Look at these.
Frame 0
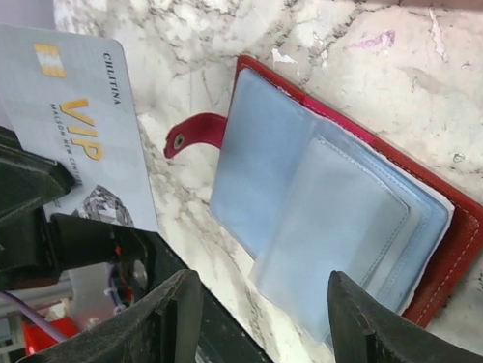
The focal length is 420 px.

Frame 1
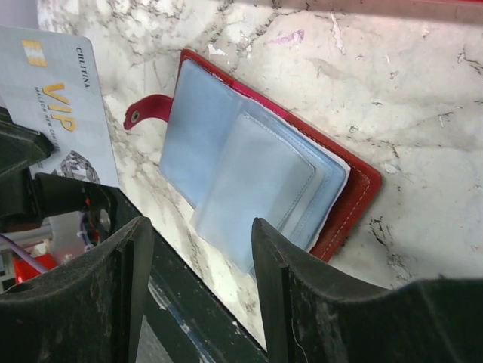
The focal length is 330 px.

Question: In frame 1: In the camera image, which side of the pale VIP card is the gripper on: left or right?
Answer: right

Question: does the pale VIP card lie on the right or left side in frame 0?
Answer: left

